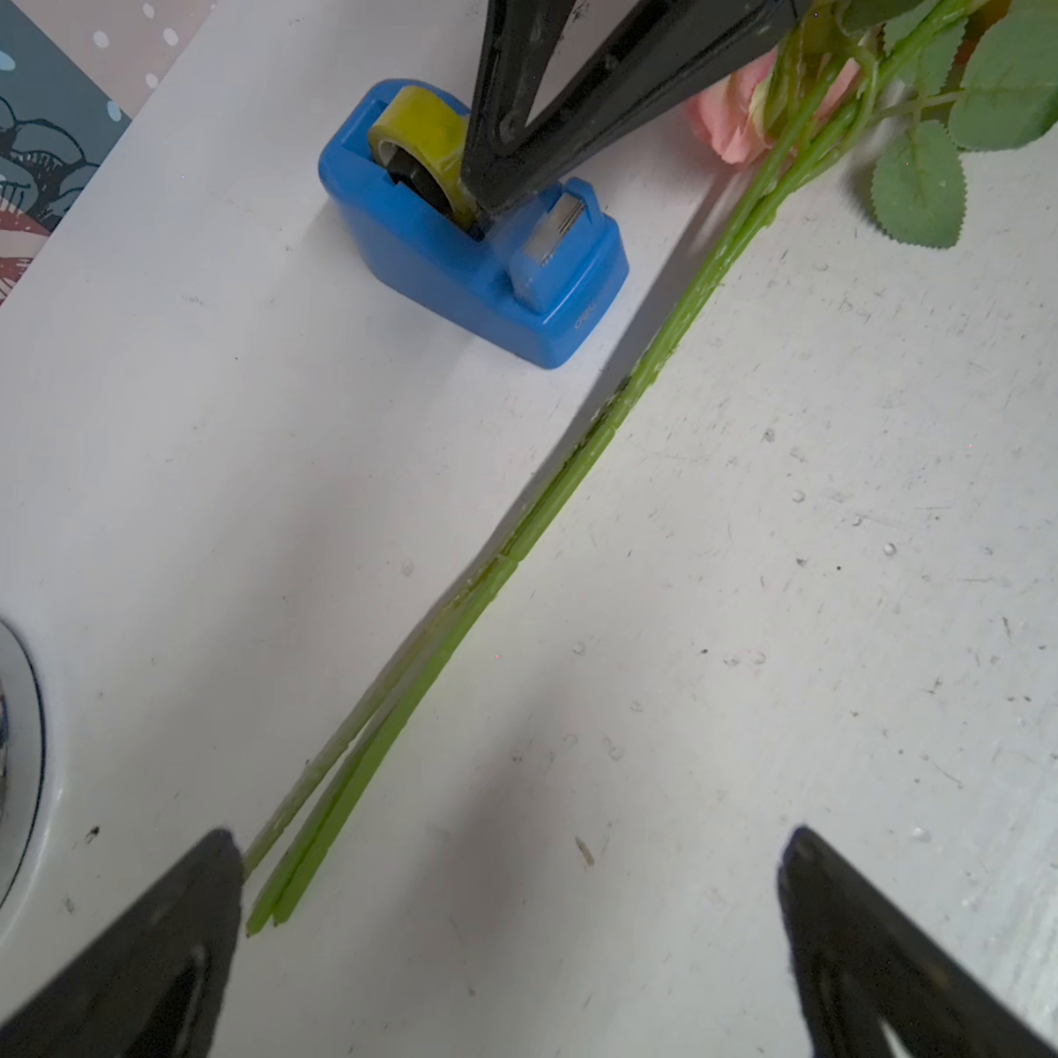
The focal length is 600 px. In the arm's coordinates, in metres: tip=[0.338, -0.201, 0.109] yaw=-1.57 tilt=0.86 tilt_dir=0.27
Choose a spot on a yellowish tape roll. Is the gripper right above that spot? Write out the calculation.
Yellowish tape roll: at (421, 126)
Spot straight below the gripper: (596, 803)
Offset right in the picture: about -0.038 m
Offset up in the picture: about 0.199 m
Picture right, in the arm's axes = (cos(yaw), sin(yaw)) = (cos(-1.57), sin(-1.57)) = (0.001, -1.000)
Picture up, in the arm's axes = (-sin(yaw), cos(yaw)) = (1.000, 0.001)
Move = offset right * picture right + offset up * picture up = -0.038 * (0.001, -1.000) + 0.199 * (1.000, 0.001) = (0.199, 0.038) m
Goal = tip + move = (0.338, -0.201) + (0.199, 0.038) = (0.537, -0.163) m
Distance to move = sqrt(0.199^2 + 0.038^2) = 0.203 m
Lined up (within 0.02 m)? 0.203 >= 0.02, so no
